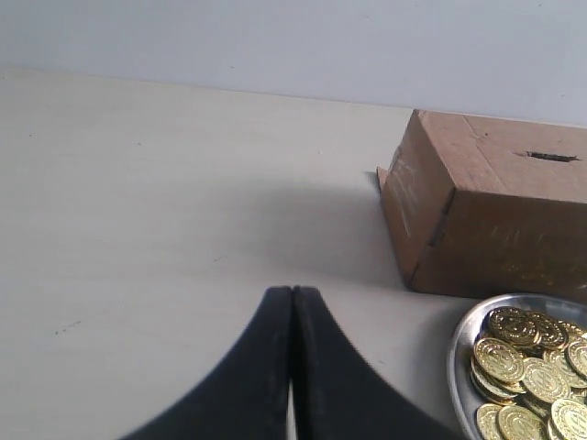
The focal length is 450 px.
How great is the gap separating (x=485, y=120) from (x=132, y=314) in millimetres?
342

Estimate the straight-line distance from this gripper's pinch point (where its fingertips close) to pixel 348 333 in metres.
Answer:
0.224

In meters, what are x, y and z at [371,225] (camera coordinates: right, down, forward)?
(0.076, 0.025, 0.435)

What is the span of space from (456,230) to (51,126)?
0.441 meters

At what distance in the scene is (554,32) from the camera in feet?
2.039

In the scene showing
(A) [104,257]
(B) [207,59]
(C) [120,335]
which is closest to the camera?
(C) [120,335]

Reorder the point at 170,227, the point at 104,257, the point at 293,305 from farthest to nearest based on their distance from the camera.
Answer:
the point at 170,227 > the point at 104,257 > the point at 293,305

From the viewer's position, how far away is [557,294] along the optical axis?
1.218 feet

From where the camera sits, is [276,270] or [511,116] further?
[511,116]

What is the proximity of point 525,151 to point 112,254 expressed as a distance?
1.131ft

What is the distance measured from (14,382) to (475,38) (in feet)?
2.096

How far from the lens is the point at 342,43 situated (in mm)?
622

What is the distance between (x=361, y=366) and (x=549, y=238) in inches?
12.26

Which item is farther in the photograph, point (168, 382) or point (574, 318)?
point (574, 318)

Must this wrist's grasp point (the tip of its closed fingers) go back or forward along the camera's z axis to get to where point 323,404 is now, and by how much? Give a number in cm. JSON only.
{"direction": "back", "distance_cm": 5.3}

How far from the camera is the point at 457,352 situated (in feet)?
1.036

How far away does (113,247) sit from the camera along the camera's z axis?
371 mm

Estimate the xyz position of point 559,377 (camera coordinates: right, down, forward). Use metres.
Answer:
(0.184, 0.122, 0.313)

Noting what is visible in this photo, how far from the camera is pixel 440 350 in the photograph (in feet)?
1.079

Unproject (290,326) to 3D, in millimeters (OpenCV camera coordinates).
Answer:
(0, 27, 95)

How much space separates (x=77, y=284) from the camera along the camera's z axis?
33.6cm

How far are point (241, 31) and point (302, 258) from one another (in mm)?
361

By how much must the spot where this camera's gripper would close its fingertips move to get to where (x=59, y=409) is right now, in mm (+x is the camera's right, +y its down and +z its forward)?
(-135, 88, 142)

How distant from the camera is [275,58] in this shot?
630mm

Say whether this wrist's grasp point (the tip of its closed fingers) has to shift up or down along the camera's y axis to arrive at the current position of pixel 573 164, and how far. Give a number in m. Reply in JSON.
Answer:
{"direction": "up", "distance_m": 0.060}

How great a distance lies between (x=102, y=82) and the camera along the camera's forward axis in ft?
2.032

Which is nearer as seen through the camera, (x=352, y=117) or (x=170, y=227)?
(x=170, y=227)
